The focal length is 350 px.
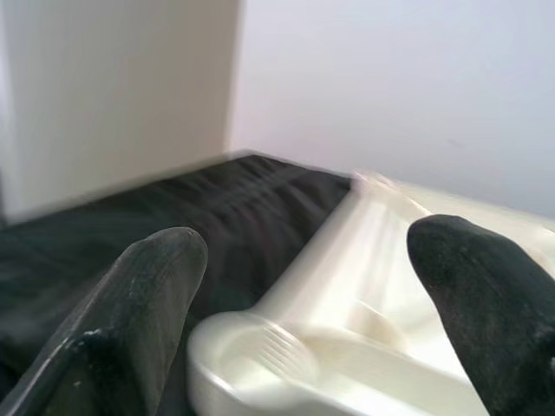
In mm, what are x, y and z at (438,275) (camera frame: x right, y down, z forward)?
(40, 18, 87)

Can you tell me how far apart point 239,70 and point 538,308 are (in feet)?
2.863

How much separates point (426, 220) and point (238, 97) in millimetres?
826

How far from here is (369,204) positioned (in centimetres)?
48.5

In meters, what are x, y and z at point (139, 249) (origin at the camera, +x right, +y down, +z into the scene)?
(-0.031, 0.010, 0.078)

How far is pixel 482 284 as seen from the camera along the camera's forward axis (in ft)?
0.231

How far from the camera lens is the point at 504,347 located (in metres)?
0.065

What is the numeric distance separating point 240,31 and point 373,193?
0.541 metres

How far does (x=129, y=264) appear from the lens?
71mm

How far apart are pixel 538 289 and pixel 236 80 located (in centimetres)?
87.2

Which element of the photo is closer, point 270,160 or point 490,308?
point 490,308

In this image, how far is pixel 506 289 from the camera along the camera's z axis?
2.56 inches

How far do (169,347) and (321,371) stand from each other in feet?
0.380

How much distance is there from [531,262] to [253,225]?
0.346 metres

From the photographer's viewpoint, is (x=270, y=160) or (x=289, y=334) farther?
(x=270, y=160)

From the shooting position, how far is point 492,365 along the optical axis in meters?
0.068

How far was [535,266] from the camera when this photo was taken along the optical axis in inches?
2.66

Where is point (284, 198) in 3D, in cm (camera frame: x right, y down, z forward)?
(0.8, -0.9, 52.2)

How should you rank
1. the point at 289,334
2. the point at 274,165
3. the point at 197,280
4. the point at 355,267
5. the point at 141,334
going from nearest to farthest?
the point at 141,334 < the point at 197,280 < the point at 289,334 < the point at 355,267 < the point at 274,165

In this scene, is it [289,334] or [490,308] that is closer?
[490,308]

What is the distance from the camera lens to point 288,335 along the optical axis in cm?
18.6

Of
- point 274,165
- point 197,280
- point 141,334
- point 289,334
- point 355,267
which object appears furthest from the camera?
point 274,165

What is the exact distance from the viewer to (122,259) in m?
0.075
